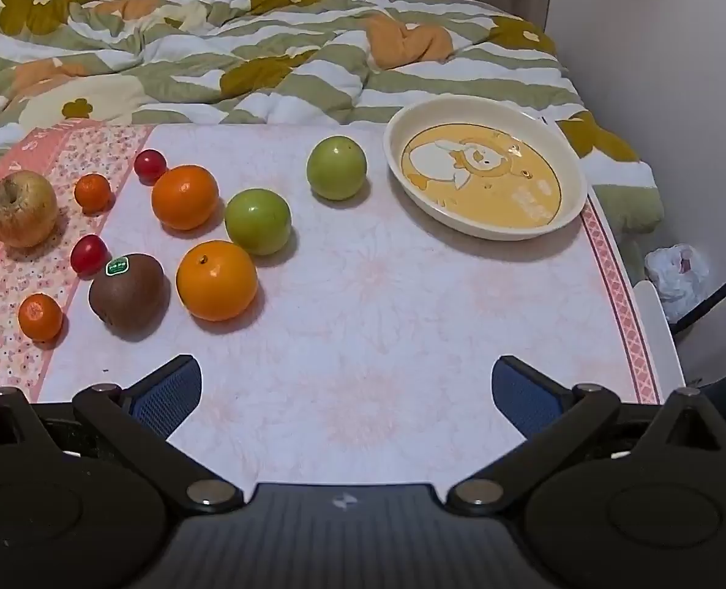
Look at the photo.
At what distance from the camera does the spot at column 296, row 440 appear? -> around 28.0 centimetres
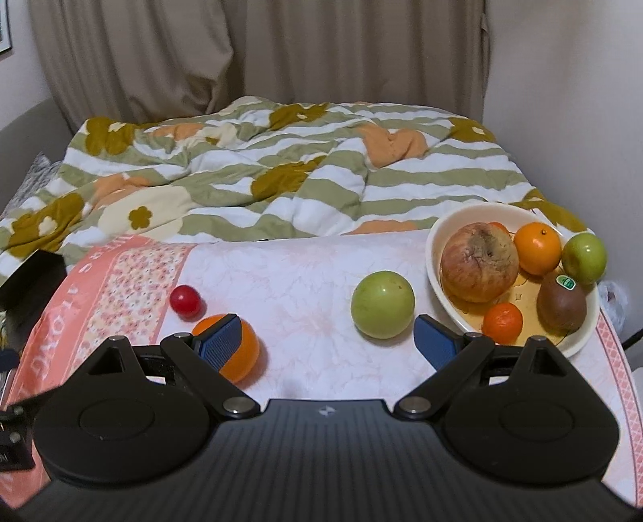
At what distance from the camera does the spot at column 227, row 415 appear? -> around 5.4 centimetres
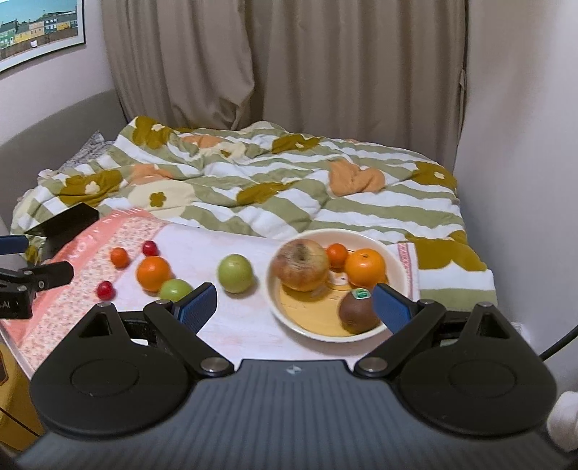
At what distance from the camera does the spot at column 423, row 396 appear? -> around 4.2 centimetres
